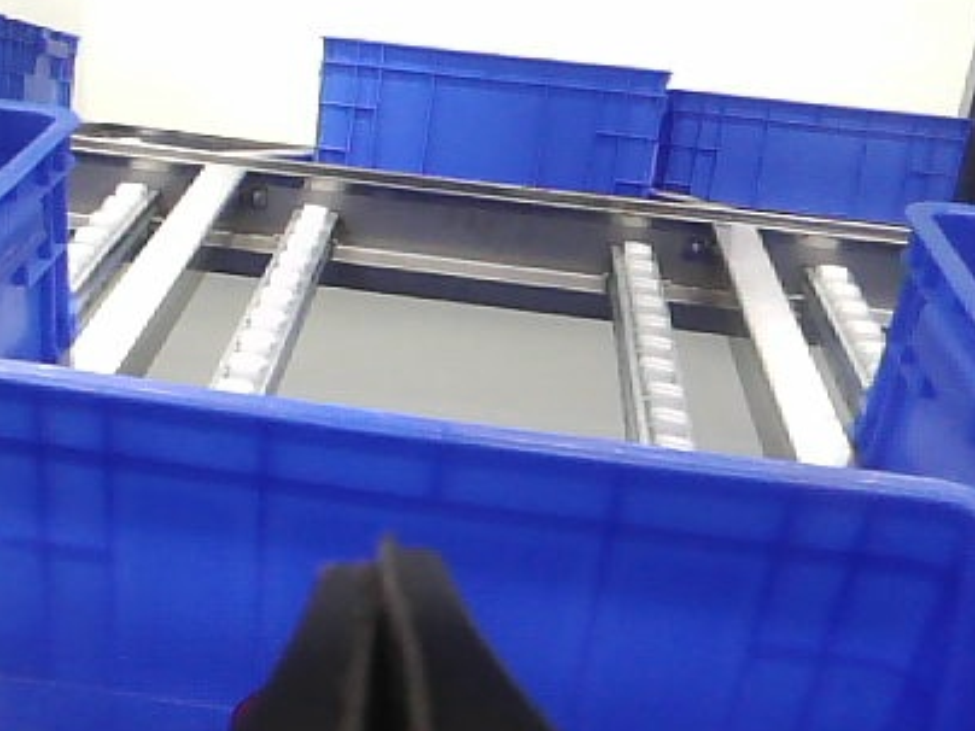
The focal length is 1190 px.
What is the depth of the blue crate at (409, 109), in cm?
147.4
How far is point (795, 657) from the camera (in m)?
0.485
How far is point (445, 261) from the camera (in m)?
1.143
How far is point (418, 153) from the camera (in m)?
1.502
